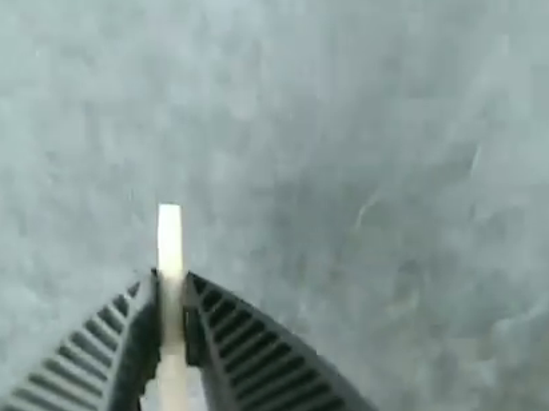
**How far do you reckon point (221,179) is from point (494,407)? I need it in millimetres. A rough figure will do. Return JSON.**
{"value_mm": 138}

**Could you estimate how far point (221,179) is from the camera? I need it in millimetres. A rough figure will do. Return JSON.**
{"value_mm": 245}

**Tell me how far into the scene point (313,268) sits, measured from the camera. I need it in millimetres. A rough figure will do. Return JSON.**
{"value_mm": 242}

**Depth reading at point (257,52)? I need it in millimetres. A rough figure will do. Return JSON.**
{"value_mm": 259}

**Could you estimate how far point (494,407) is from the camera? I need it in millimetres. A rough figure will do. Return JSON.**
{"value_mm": 239}

